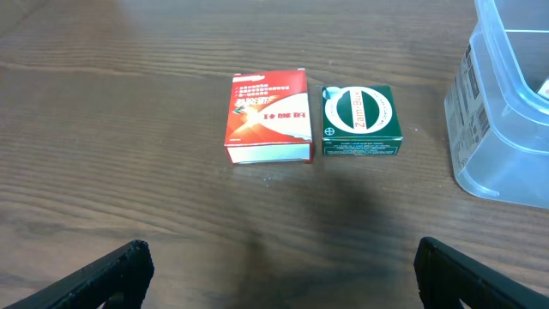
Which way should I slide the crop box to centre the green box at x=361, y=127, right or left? right
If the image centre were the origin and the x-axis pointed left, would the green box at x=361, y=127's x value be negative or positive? negative
